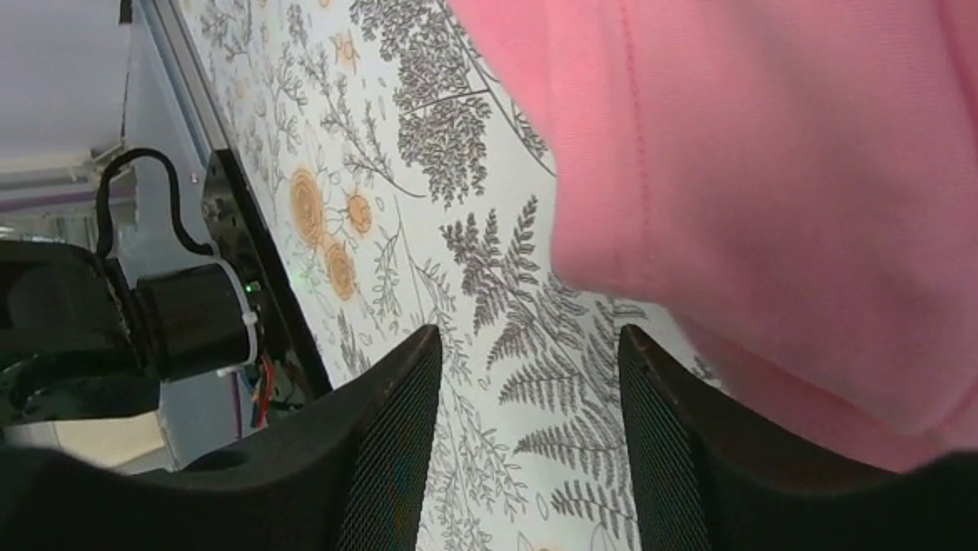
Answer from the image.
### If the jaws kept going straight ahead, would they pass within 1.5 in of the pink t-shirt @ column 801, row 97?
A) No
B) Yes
A)

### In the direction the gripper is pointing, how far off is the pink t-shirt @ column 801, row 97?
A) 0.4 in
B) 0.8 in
A)

